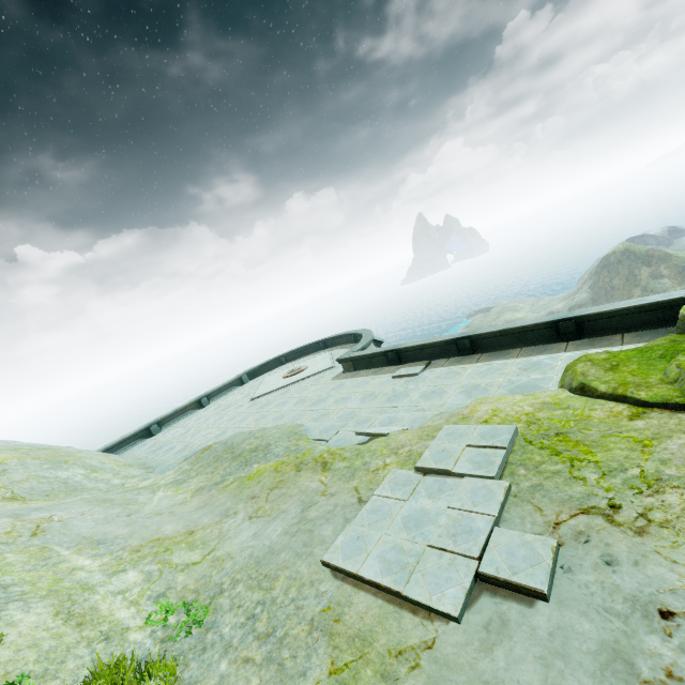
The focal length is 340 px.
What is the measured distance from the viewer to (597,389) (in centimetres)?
720

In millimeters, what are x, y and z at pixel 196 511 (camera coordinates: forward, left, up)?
(8938, 3812, -4399)

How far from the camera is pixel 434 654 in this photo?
384cm

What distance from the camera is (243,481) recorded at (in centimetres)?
984

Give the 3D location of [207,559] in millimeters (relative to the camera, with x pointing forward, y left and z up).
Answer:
(6863, 2713, -4343)

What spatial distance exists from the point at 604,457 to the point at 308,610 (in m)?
5.18

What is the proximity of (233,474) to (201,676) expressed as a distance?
6218 millimetres

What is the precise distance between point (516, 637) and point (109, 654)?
18.6ft

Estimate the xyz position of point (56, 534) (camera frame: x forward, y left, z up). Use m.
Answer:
(7.91, 6.61, -4.43)

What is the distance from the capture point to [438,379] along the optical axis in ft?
42.9

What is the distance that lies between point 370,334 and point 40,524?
17620 mm

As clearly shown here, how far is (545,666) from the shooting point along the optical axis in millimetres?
3395

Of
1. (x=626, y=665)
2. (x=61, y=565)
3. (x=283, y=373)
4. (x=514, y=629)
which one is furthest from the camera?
(x=283, y=373)

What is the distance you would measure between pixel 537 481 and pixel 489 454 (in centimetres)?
94

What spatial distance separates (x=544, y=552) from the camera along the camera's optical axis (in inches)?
169

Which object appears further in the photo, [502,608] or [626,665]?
[502,608]

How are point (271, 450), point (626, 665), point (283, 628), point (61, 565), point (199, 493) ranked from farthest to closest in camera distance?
point (271, 450) → point (199, 493) → point (61, 565) → point (283, 628) → point (626, 665)

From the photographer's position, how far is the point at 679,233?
49438mm

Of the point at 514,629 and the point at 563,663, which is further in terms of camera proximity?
the point at 514,629

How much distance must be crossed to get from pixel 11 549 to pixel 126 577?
112 inches

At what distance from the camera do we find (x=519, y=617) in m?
3.88

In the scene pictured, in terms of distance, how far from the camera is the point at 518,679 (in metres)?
3.38
